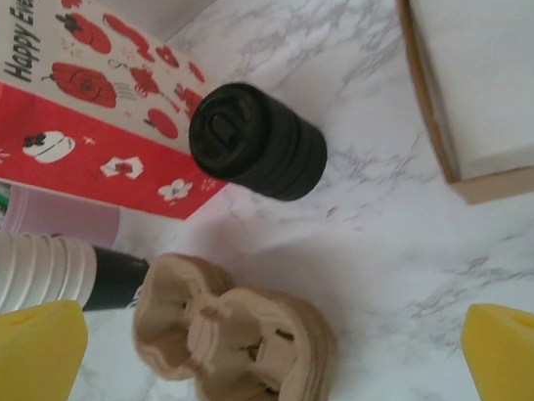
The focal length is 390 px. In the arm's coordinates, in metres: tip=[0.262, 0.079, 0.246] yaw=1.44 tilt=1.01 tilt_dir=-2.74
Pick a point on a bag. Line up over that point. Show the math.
Bag: at (83, 108)
Spot straight below the gripper: (491, 326)
Gap right in the image ≈ -0.237 m
Gap up in the image ≈ 0.171 m
Image right, in the arm's axes = (cos(yaw), sin(yaw)) = (cos(1.44), sin(1.44)) = (0.130, 0.991)
Image up, in the arm's axes = (-sin(yaw), cos(yaw)) = (-0.991, 0.130)
Move = gap right × image right + gap up × image up = -0.237 × (0.130, 0.991) + 0.171 × (-0.991, 0.130) = (-0.200, -0.213) m
Goal = tip + move = (0.262, 0.079) + (-0.200, -0.213) = (0.062, -0.134) m
Distance to move = √((-0.200)² + (-0.213)²) = 0.292 m
Lined up before the move (within 0.02 m)? 0.292 ≥ 0.02, so no
